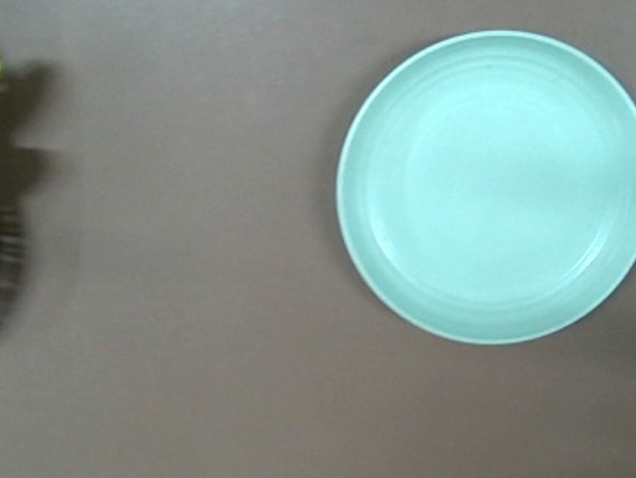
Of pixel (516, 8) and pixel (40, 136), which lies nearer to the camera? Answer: Pixel (516, 8), by the look of it.
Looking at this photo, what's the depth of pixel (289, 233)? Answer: I'd say 485mm.
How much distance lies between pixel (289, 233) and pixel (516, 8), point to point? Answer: 208mm
